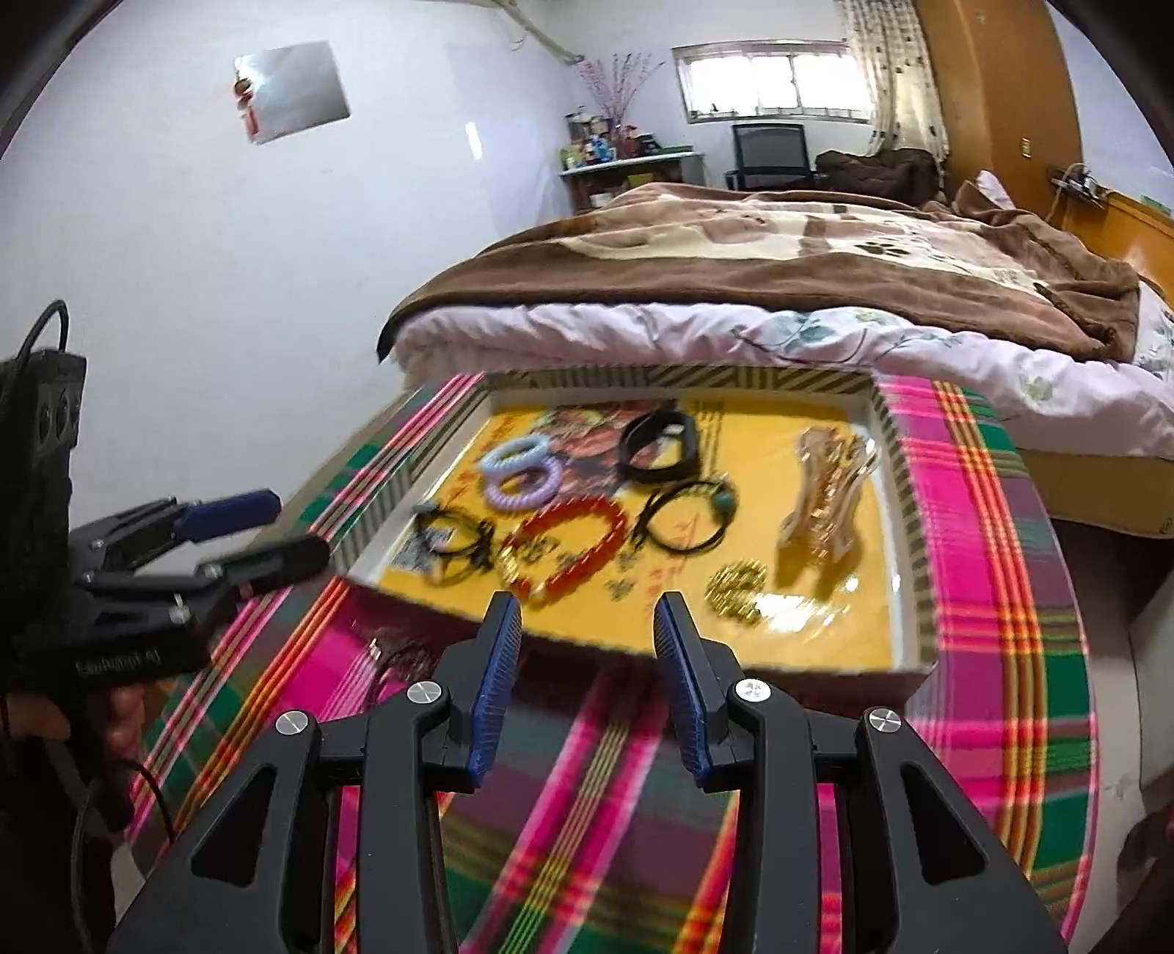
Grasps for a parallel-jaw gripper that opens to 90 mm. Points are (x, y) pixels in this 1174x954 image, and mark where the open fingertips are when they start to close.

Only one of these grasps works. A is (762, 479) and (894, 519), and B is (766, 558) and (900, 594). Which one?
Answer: A

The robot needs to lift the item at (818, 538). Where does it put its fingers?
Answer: [[772, 485], [879, 522]]

